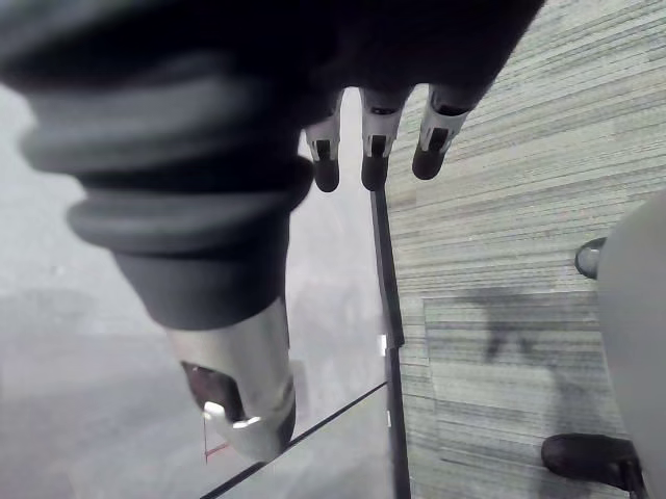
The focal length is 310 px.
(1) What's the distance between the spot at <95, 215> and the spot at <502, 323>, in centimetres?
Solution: The 3D distance between the spot at <95, 215> and the spot at <502, 323> comes to 63.2 centimetres.
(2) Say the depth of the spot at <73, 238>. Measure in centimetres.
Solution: In camera coordinates, the spot at <73, 238> has a depth of 25.1 centimetres.
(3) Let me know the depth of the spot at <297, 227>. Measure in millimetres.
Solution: The spot at <297, 227> sits 474 millimetres from the camera.
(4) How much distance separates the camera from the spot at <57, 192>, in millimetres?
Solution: From the lens, the spot at <57, 192> is about 246 millimetres away.
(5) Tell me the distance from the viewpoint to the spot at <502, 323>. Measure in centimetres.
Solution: The z-distance from the camera to the spot at <502, 323> is 56.0 centimetres.
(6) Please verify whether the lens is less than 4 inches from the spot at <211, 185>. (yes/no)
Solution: yes
